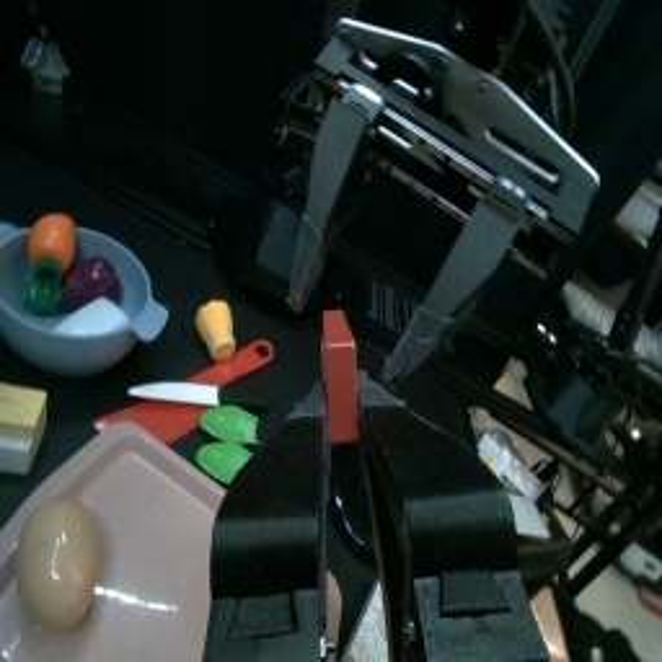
[request] In this picture, how far from the camera is the salmon at (337, 394)?
[reply] Its depth is about 5 in.
[request] In this picture, how far from the camera is point (32, 557)?
[reply] Its depth is about 9 in.
[request] In this picture, how far from the camera is point (285, 182)?
[reply] Its depth is about 21 in.
[request] In this picture, how far from the camera is point (34, 306)?
[reply] Its depth is about 14 in.
[request] In this picture, how far from the camera is point (76, 275)?
[reply] Its depth is about 15 in.
[request] In this picture, how far from the camera is point (267, 544)?
[reply] Its depth is about 3 in.
[request] i need the depth for point (495, 510)
[reply] Around 3 in.
[request] Less than 9 in from the camera: is that where point (345, 409) is? Reply YES or NO.
[reply] YES
